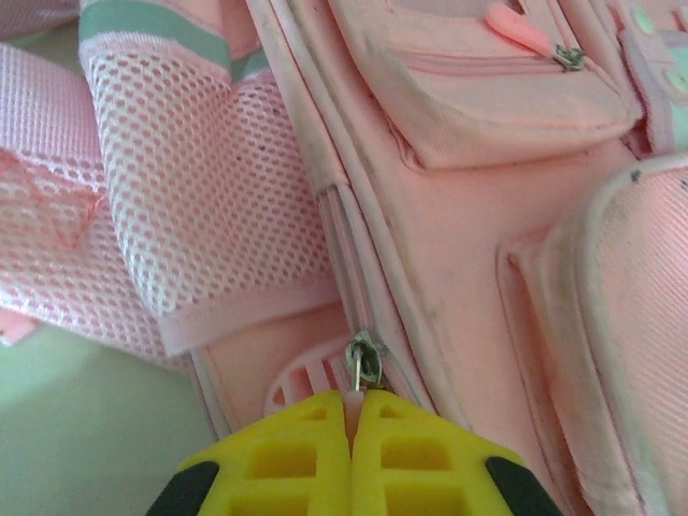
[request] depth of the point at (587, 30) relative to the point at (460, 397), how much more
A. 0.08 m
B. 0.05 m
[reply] A
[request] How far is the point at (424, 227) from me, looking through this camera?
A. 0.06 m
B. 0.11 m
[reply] B
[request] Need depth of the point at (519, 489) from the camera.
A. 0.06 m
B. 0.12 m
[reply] A
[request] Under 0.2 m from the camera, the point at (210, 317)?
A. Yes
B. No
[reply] A
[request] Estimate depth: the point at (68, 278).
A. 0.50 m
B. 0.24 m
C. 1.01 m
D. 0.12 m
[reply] D
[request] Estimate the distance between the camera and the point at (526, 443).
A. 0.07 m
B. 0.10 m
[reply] B
